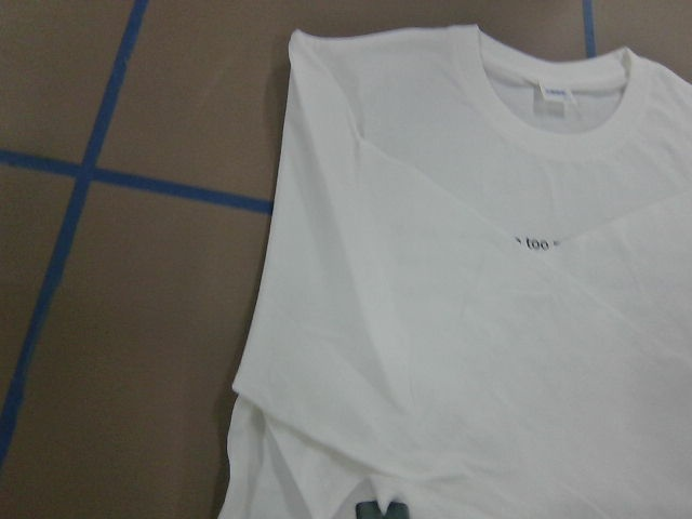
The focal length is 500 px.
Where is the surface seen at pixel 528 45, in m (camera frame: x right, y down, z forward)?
(0.162, -0.194, 0.449)

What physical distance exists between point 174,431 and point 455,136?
297mm

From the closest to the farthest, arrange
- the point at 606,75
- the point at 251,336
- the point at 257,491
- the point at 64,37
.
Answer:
the point at 257,491
the point at 251,336
the point at 64,37
the point at 606,75

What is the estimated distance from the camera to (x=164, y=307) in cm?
33.6

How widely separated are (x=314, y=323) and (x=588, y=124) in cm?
29.0

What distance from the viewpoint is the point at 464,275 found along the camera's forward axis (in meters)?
0.367

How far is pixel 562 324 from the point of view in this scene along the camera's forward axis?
375 millimetres

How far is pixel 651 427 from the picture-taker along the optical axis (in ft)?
1.223

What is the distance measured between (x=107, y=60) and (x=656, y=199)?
0.449 metres

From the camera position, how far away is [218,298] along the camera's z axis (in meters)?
0.344

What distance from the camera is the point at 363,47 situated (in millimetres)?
400

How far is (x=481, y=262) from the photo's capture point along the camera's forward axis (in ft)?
1.211

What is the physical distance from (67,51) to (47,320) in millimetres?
200

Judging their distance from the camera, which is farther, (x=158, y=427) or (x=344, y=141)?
(x=344, y=141)

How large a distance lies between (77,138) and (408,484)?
0.325 metres

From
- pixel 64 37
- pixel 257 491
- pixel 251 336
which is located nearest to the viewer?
pixel 257 491

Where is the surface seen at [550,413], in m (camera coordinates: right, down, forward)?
(0.146, 0.108, 0.360)

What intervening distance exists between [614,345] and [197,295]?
31.0 cm

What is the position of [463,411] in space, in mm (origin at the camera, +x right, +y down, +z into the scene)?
(80, 102, 344)

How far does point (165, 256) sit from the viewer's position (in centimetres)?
34.5

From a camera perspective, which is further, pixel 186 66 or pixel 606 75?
pixel 606 75

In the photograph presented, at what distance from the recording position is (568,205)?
15.92 inches

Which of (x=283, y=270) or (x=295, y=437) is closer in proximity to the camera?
(x=295, y=437)
